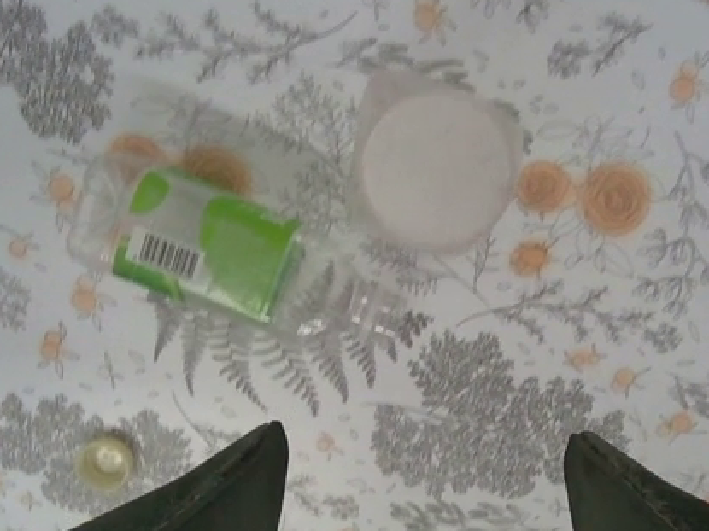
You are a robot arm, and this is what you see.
Input: Lateral offset direction of the pale yellow-green bottle cap relative to the TCP: left or right?
Output: left
Input: Lateral offset direction of the green label relative to the TCP: left or right?
Output: left
Input: How far must the end effector move forward until its tips are level with the green label? Use metres. No need to be exact. Leave out the unit.
Output: 0.15
Input: If we only count the gripper's forward direction, how far is the pale yellow-green bottle cap from the fingertips? Use metres. No need to be exact. Leave out the unit.
Output: 0.13
